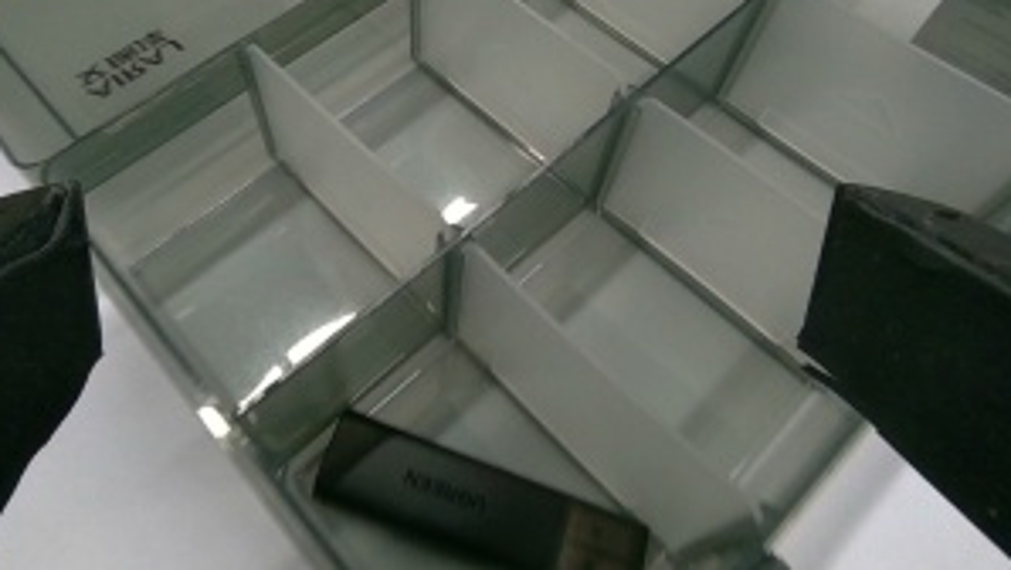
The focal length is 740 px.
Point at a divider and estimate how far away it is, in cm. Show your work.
Position in the image: (585, 395)
Edges: (460, 295), (718, 530)
Span in pixels = √((718 - 460)² + (530 - 295)²) = 349 px
Physical span ≈ 5.8 cm
Depth = focal length × physical span / span in pixels = 740 × 5.8 / 349 = 12.3 cm
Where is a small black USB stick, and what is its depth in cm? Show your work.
Position in the image: (483, 510)
Edges: (470, 553), (501, 471)
Span in pixels = √((501 - 470)² + (553 - 471)²) = 88 px
Physical span ≈ 1.5 cm
Depth = focal length × physical span / span in pixels = 740 × 1.5 / 88 = 12.6 cm
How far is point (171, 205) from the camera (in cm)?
18.2
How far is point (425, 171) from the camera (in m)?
0.186
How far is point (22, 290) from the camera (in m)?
0.073
